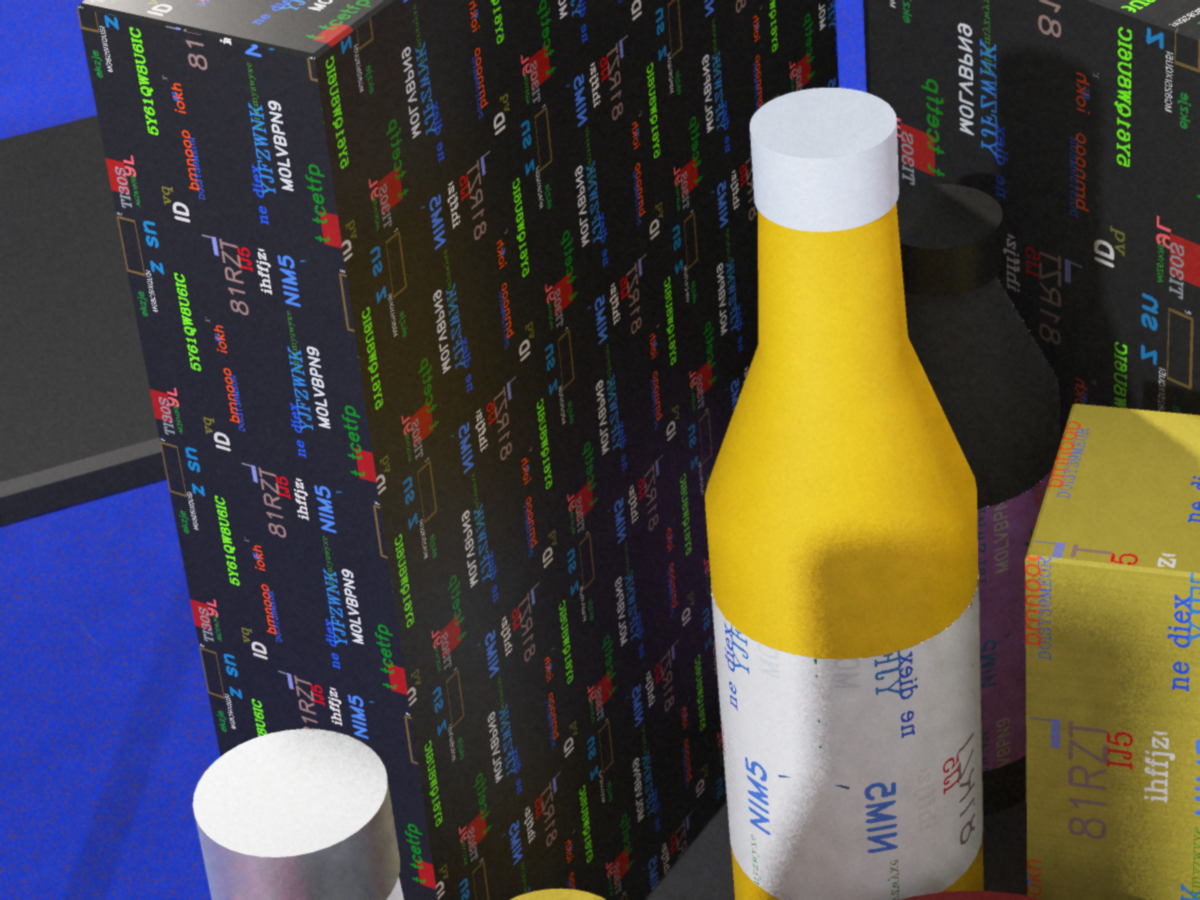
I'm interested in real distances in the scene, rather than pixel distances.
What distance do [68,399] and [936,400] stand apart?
1.256m

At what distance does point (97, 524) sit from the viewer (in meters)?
2.584

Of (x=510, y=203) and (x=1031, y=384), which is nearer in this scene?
(x=510, y=203)

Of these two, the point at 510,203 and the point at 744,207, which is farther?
the point at 744,207

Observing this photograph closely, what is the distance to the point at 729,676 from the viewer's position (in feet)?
2.352

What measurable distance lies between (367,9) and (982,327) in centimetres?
20.7

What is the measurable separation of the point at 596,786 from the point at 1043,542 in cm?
13.4

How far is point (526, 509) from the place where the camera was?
2.302 ft

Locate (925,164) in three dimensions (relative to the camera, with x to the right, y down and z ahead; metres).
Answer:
(0.082, -0.072, 0.803)

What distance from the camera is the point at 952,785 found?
2.377 ft

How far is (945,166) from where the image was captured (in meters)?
0.797

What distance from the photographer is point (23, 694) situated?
7.894 feet

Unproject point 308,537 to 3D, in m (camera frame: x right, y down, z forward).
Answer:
(-0.061, 0.018, 0.666)

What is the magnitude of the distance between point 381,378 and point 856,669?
0.428 feet

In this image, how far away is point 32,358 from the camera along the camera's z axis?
6.319 ft

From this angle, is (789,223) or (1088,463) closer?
(789,223)

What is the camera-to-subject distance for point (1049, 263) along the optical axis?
0.785 metres
